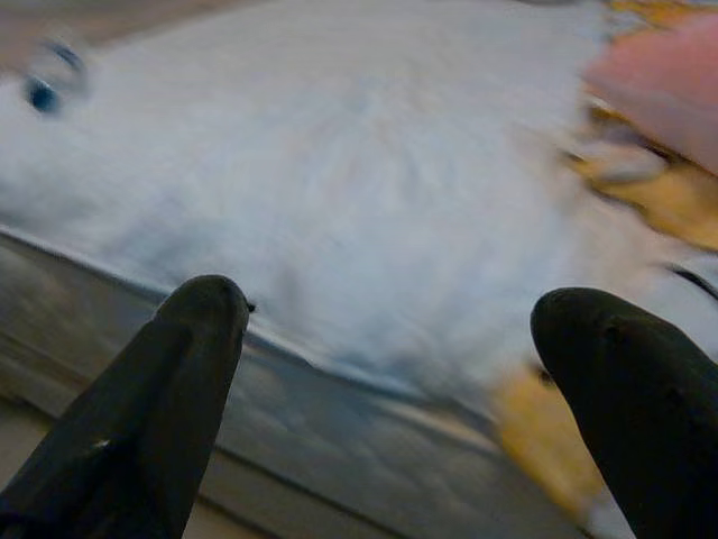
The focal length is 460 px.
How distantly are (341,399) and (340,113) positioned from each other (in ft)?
1.271

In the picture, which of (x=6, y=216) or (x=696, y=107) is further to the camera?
(x=6, y=216)

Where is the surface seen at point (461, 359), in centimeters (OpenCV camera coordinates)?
(7.5, 7.0, 33.7)

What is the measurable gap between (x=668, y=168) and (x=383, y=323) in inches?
11.58

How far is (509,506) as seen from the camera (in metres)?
0.360

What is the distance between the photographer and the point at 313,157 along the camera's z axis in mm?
511

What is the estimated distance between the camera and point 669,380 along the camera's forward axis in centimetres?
6.4

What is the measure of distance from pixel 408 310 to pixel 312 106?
38.2 centimetres

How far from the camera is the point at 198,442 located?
0.074 m

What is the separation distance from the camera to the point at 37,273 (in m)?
0.522

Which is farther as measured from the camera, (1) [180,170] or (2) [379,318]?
(1) [180,170]

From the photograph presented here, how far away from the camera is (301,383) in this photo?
15.61 inches

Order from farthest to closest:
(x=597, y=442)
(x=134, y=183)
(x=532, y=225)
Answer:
1. (x=134, y=183)
2. (x=532, y=225)
3. (x=597, y=442)

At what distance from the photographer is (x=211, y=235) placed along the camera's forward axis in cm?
43.2

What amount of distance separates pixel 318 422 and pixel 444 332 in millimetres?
158

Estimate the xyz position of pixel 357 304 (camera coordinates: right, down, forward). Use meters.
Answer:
(-0.002, 0.032, 0.370)

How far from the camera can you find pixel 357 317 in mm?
365

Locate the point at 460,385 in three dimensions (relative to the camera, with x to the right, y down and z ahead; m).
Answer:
(0.074, 0.088, 0.334)

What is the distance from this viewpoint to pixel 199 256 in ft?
1.395

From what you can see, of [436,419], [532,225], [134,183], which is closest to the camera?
[436,419]

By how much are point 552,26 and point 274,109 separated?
2.399ft

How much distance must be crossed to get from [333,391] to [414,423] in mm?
71

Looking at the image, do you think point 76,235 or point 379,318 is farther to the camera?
point 76,235
